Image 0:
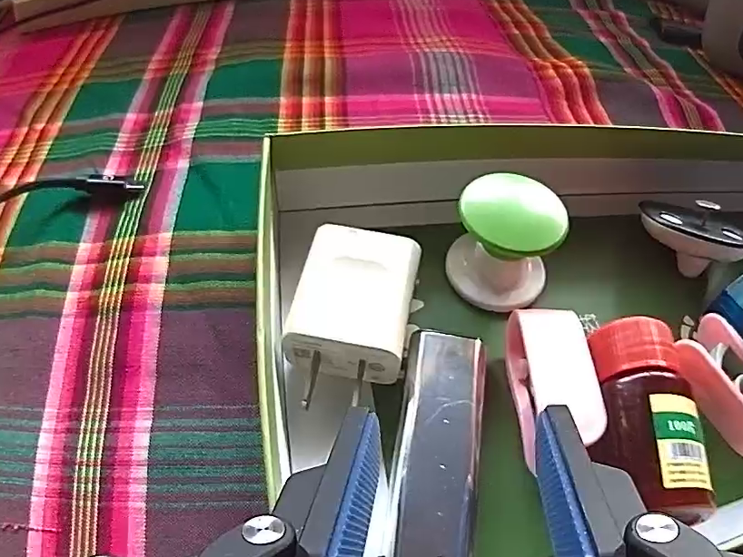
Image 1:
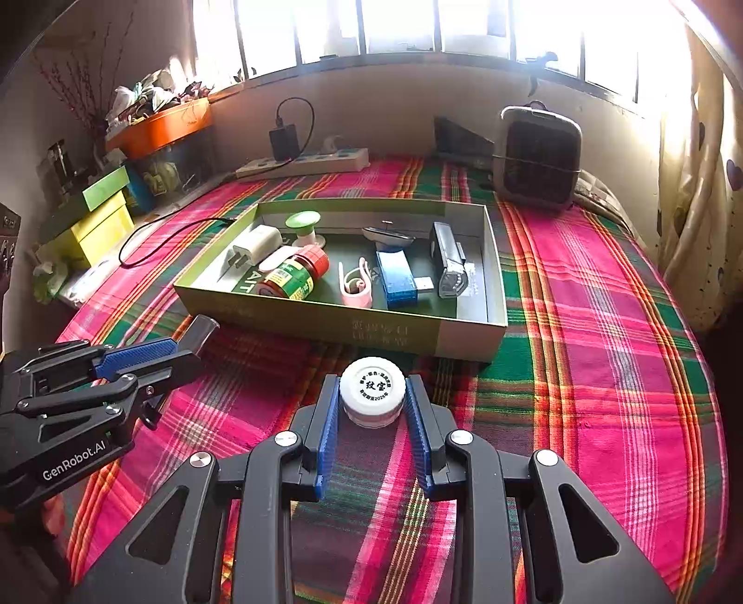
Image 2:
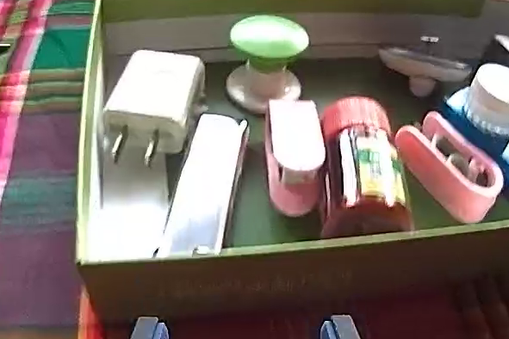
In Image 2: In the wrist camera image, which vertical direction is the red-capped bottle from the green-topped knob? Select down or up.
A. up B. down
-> B. down
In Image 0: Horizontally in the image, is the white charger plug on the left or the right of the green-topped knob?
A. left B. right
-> A. left
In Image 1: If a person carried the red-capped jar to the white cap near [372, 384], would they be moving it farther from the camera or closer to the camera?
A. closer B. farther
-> A. closer
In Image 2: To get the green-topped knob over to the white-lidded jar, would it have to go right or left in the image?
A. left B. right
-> B. right
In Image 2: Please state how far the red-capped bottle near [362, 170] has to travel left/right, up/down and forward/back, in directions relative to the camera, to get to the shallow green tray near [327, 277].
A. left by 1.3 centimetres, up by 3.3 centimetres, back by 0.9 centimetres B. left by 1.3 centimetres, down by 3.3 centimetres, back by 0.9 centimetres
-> B. left by 1.3 centimetres, down by 3.3 centimetres, back by 0.9 centimetres
